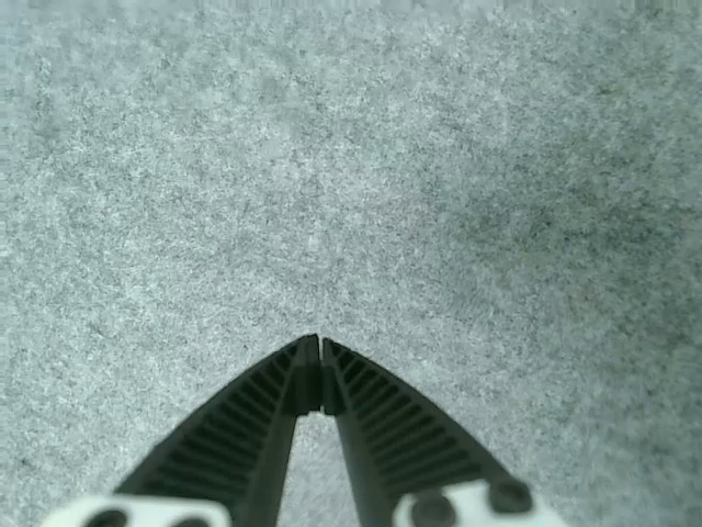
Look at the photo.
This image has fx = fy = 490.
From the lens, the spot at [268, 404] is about 106 millimetres away.
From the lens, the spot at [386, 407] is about 103 millimetres away.
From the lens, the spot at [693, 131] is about 209 millimetres away.
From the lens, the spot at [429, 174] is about 221 millimetres away.
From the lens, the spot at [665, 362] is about 219 millimetres away.
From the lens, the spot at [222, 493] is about 80 millimetres away.
